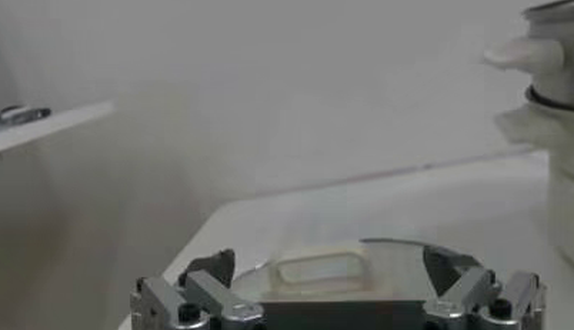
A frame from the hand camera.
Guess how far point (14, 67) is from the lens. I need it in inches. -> About 31.7in
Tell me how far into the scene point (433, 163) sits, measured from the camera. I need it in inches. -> About 28.7in
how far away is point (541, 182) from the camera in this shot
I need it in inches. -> About 22.9in
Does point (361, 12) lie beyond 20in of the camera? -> Yes
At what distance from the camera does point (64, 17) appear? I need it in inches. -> About 30.1in
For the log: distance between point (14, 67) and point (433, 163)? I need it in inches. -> About 28.2in
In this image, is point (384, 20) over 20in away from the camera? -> Yes
